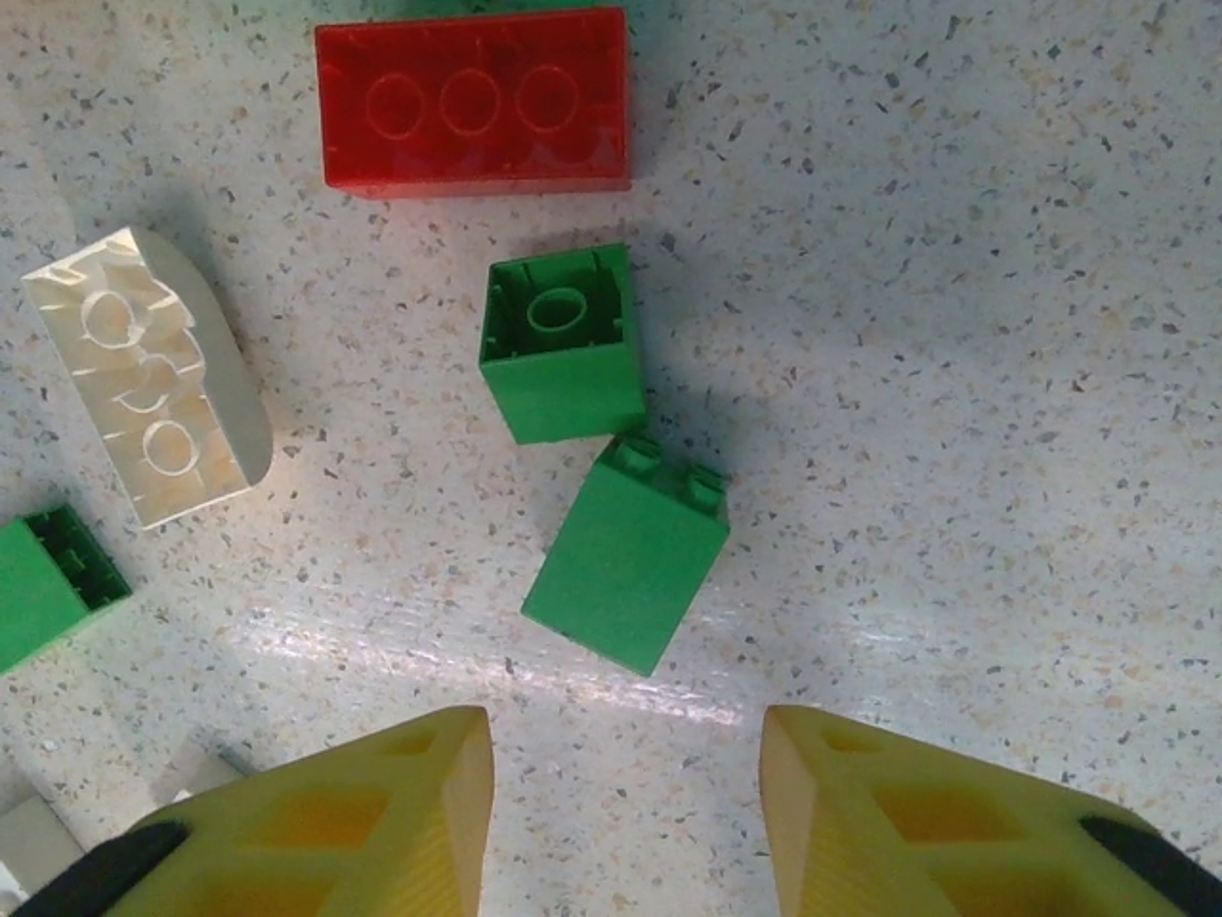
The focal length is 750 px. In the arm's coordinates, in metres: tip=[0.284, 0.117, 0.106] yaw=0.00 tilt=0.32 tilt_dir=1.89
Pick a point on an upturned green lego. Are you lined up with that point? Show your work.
Upturned green lego: at (560, 341)
Going straight down, the gripper lands at: (656, 582)
Offset right in the picture ≈ -0.020 m
Offset up in the picture ≈ 0.051 m
Picture right, in the arm's axes = (cos(yaw), sin(yaw)) = (cos(0.00), sin(0.00)) = (1.000, 0.000)
Picture up, in the arm's axes = (-sin(yaw), cos(yaw)) = (0.000, 1.000)
Move = offset right · picture right + offset up · picture up = -0.020 · (1.000, 0.000) + 0.051 · (0.000, 1.000) = (-0.020, 0.051) m
New position = tip + move = (0.284, 0.117) + (-0.020, 0.051) = (0.264, 0.168) m
Length of the move = √((-0.020)² + 0.051²) = 0.055 m
Lined up (within 0.02 m)? 0.055 ≥ 0.02, so no
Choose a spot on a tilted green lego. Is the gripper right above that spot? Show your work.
Tilted green lego: at (627, 558)
Going straight down, the gripper lands at: (656, 582)
Offset right in the picture ≈ -0.006 m
Offset up in the picture ≈ 0.005 m
Picture right, in the arm's axes = (cos(yaw), sin(yaw)) = (cos(0.00), sin(0.00)) = (1.000, 0.000)
Picture up, in the arm's axes = (-sin(yaw), cos(yaw)) = (0.000, 1.000)
Move = offset right · picture right + offset up · picture up = -0.006 · (1.000, 0.000) + 0.005 · (0.000, 1.000) = (-0.006, 0.005) m
New position = tip + move = (0.284, 0.117) + (-0.006, 0.005) = (0.278, 0.122) m
Length of the move = √((-0.006)² + 0.005²) = 0.008 m
Lined up (within 0.02 m)? 0.008 < 0.02, so yes
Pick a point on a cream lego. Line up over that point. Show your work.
Cream lego: at (149, 379)
Going straight down, the gripper lands at: (656, 582)
Offset right in the picture ≈ -0.118 m
Offset up in the picture ≈ 0.044 m
Picture right, in the arm's axes = (cos(yaw), sin(yaw)) = (cos(0.00), sin(0.00)) = (1.000, 0.000)
Picture up, in the arm's axes = (-sin(yaw), cos(yaw)) = (0.000, 1.000)
Move = offset right · picture right + offset up · picture up = -0.118 · (1.000, 0.000) + 0.044 · (0.000, 1.000) = (-0.118, 0.044) m
New position = tip + move = (0.284, 0.117) + (-0.118, 0.044) = (0.166, 0.161) m
Length of the move = √((-0.118)² + 0.044²) = 0.126 m
Lined up before the move (within 0.02 m)? 0.126 ≥ 0.02, so no
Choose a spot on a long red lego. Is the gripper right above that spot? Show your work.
Long red lego: at (472, 100)
Going straight down, the gripper lands at: (656, 582)
Offset right in the picture ≈ -0.037 m
Offset up in the picture ≈ 0.100 m
Picture right, in the arm's axes = (cos(yaw), sin(yaw)) = (cos(0.00), sin(0.00)) = (1.000, 0.000)
Picture up, in the arm's axes = (-sin(yaw), cos(yaw)) = (0.000, 1.000)
Move = offset right · picture right + offset up · picture up = -0.037 · (1.000, 0.000) + 0.100 · (0.000, 1.000) = (-0.037, 0.100) m
New position = tip + move = (0.284, 0.117) + (-0.037, 0.100) = (0.247, 0.217) m
Length of the move = √((-0.037)² + 0.100²) = 0.107 m
Lined up (within 0.02 m)? 0.107 ≥ 0.02, so no
